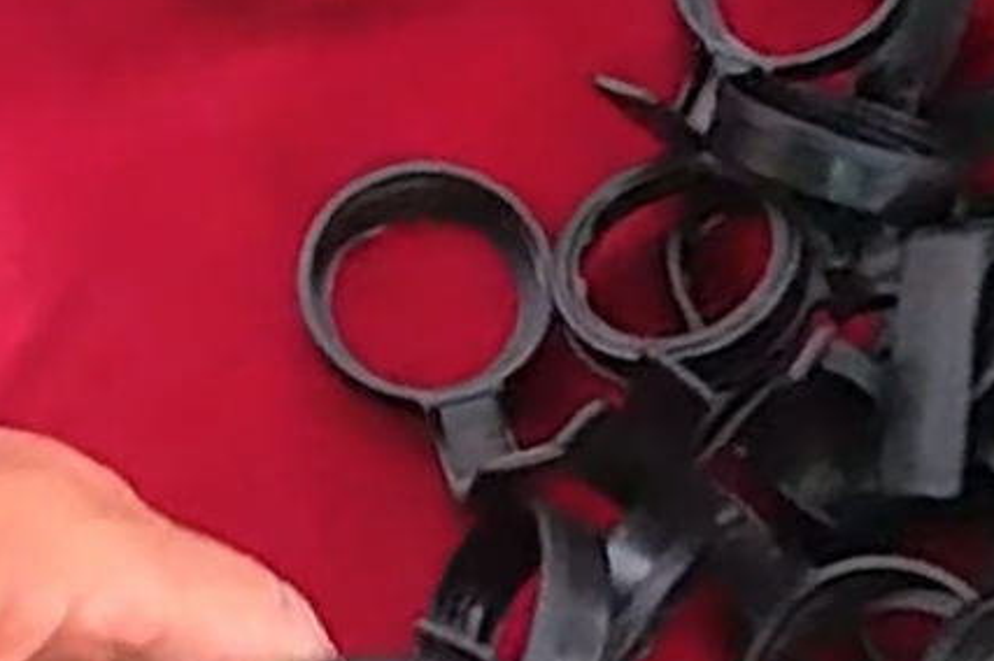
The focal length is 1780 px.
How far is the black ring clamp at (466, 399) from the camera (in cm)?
49.6
